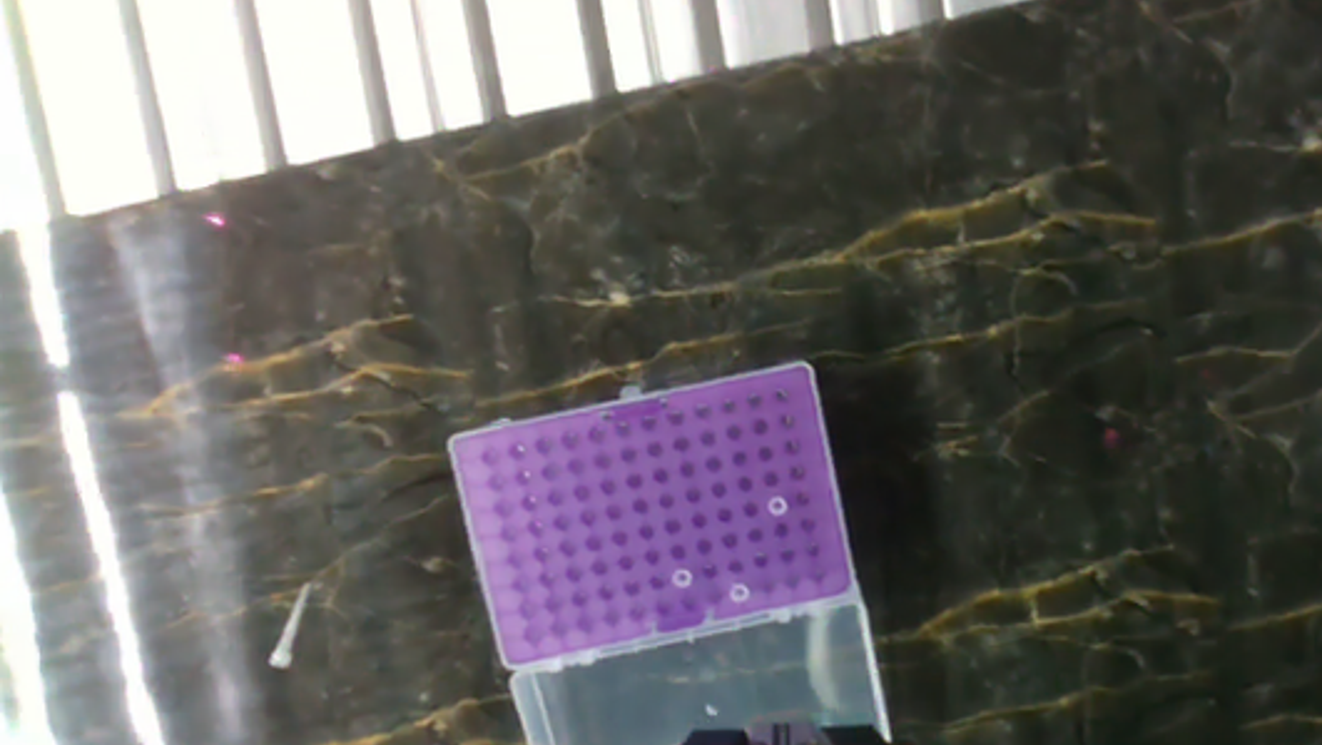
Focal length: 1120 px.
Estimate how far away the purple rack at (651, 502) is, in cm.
37.3
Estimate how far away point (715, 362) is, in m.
0.415
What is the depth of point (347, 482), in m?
0.415
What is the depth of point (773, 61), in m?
0.402
